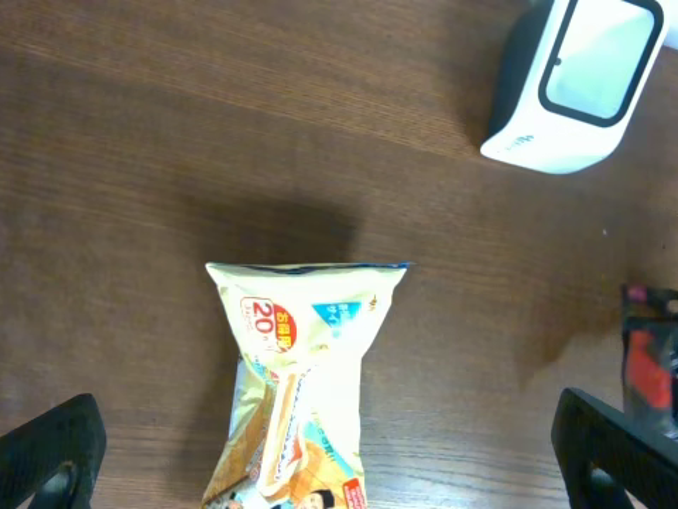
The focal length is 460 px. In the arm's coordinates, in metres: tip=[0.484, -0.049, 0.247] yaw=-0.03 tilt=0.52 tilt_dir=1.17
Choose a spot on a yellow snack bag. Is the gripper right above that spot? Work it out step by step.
Yellow snack bag: pixel (307, 310)
Going straight down, the gripper lands at: (266, 318)
Error right in the image ≈ 0.026 m
Error up in the image ≈ 0.005 m
Image right, in the arm's axes = (cos(yaw), sin(yaw)) = (cos(-0.03), sin(-0.03)) = (1.000, -0.030)
Image up, in the arm's axes = (-sin(yaw), cos(yaw)) = (0.030, 1.000)
Move = error right × image right + error up × image up = 0.026 × (1.000, -0.030) + 0.005 × (0.030, 1.000) = (0.026, 0.004) m
New position = tip + move = (0.484, -0.049) + (0.026, 0.004) = (0.510, -0.045) m
Distance to move = √(0.026² + 0.004²) = 0.026 m
Lined up (within 0.02 m)? 0.026 ≥ 0.02, so no
